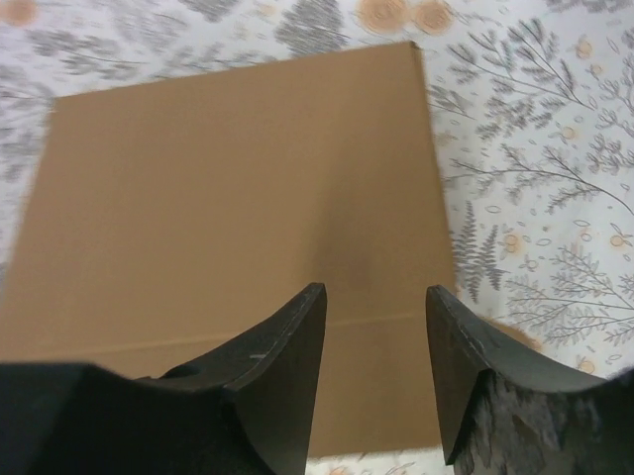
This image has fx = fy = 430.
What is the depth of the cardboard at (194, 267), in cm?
24.0
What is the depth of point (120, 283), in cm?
23.2
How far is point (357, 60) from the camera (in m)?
0.264
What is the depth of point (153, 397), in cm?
4.2
